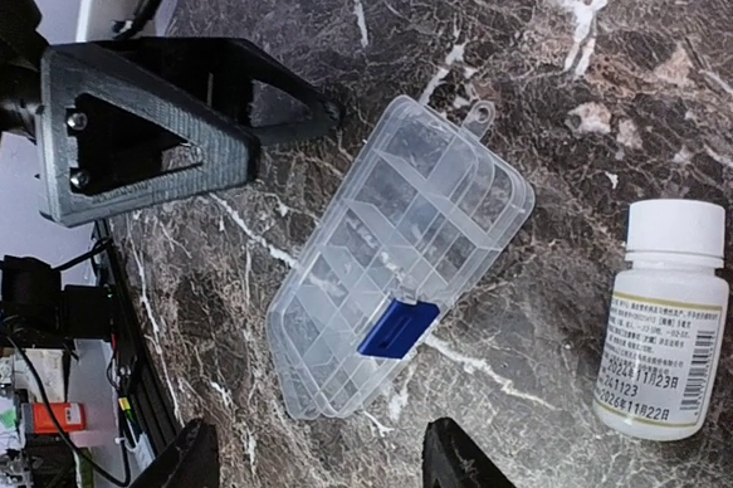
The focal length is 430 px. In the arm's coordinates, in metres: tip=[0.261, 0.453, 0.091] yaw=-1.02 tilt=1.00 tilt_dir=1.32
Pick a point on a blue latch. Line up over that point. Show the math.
Blue latch: at (397, 328)
Spot straight below the gripper: (475, 390)
Gap right in the picture ≈ -0.013 m
Gap up in the picture ≈ 0.025 m
Picture right, in the arm's axes = (cos(yaw), sin(yaw)) = (cos(-1.02), sin(-1.02)) = (0.523, -0.852)
Picture up, in the arm's axes = (-sin(yaw), cos(yaw)) = (0.852, 0.523)
Move = gap right · picture right + gap up · picture up = -0.013 · (0.523, -0.852) + 0.025 · (0.852, 0.523) = (0.015, 0.024) m
Goal = tip + move = (0.261, 0.453) + (0.015, 0.024) = (0.276, 0.477) m
Distance to move = √(0.015² + 0.024²) = 0.028 m
Lined up already (within 0.02 m)? 0.028 ≥ 0.02, so no
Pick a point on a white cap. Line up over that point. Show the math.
White cap: at (677, 229)
Spot straight below the gripper: (475, 390)
Gap right in the picture ≈ 0.076 m
Gap up in the picture ≈ 0.045 m
Picture right, in the arm's axes = (cos(yaw), sin(yaw)) = (cos(-1.02), sin(-1.02)) = (0.523, -0.852)
Picture up, in the arm's axes = (-sin(yaw), cos(yaw)) = (0.852, 0.523)
Move = gap right · picture right + gap up · picture up = 0.076 · (0.523, -0.852) + 0.045 · (0.852, 0.523) = (0.078, -0.041) m
Goal = tip + move = (0.261, 0.453) + (0.078, -0.041) = (0.339, 0.412) m
Distance to move = √(0.078² + (-0.041)²) = 0.088 m
Lined up already (within 0.02 m)? 0.088 ≥ 0.02, so no
